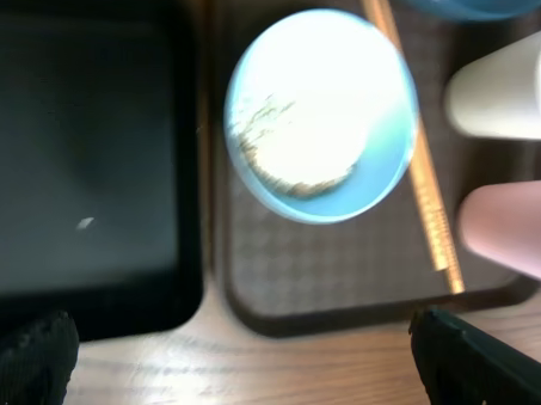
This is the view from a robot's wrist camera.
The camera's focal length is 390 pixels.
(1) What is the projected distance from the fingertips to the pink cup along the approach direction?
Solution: Measured along the approach axis, the fingertips are short of the pink cup by 0.134 metres.
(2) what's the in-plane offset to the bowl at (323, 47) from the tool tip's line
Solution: Pointing the fingers straight at the bowl at (323, 47) calls for a shift of 0.050 metres to the right and 0.047 metres up.
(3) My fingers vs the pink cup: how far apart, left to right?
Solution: The side offset from the fingertips to the pink cup works out to 0.186 metres to the right.
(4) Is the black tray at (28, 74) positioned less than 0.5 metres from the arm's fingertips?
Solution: yes
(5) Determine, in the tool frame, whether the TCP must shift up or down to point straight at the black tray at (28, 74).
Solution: For pointing at the black tray at (28, 74), the required vertical shift in the end effector's frame is up.
